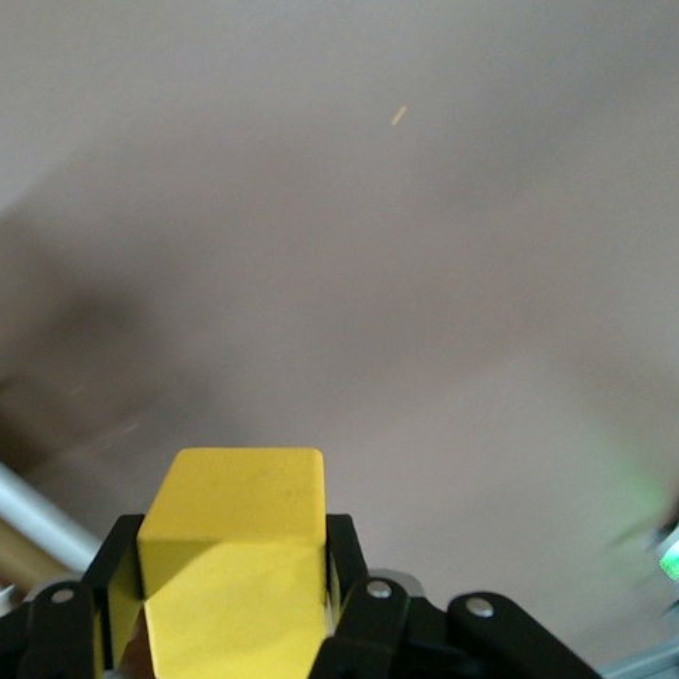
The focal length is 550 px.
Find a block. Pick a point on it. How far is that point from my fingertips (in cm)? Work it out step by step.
Where the fingertips would meet: at (234, 541), depth ≈ 16.4 cm
Block: at (234, 529), depth ≈ 13.6 cm
Forward = object depth − fingertip depth = 13.6 − 16.4 = -2.8 cm
Right of the fingertips ≈ 0.2 cm
Down from the fingertips ≈ -1.3 cm
Total distance = √(forward² + right² + down²) = √((-2.8)² + 0.2² + (-1.3)²) = 3.1 cm
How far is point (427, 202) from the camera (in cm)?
37.9
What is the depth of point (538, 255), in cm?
40.1
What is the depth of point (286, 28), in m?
0.33
